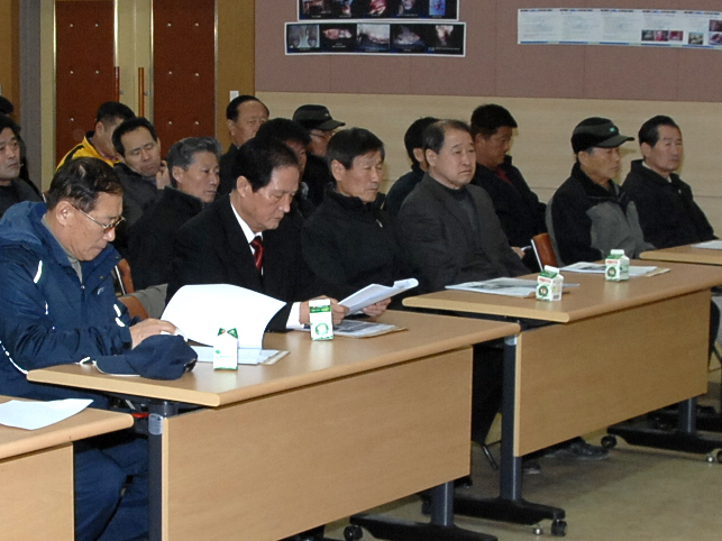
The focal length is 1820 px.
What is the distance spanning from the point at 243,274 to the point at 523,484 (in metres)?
1.53

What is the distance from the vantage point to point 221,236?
599cm

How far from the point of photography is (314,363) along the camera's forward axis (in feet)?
16.4

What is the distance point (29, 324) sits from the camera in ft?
15.9

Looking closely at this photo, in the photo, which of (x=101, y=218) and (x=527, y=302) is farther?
(x=527, y=302)

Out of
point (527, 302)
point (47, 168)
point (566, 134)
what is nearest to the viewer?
point (527, 302)

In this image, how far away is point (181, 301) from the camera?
16.9 ft

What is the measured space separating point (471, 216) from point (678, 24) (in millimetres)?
3763

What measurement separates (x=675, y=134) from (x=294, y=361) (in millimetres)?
3964

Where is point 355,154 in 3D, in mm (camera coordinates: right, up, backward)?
(-23, 412, -6525)

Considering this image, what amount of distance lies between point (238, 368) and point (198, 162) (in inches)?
77.6

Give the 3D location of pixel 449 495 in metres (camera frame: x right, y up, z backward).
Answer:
(0.29, -0.74, -5.98)

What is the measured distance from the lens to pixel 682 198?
8712 millimetres

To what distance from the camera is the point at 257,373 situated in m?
4.81

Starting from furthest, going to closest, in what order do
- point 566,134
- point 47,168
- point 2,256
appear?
point 47,168 → point 566,134 → point 2,256

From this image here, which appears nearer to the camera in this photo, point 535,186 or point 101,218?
point 101,218

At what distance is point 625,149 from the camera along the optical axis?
442 inches

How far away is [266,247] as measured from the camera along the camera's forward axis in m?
6.20

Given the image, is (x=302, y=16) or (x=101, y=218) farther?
(x=302, y=16)

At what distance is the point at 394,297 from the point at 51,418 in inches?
108

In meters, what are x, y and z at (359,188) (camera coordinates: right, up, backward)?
(-0.01, 0.30, -6.59)

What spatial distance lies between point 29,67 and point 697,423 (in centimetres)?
706

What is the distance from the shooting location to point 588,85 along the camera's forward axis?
10947mm
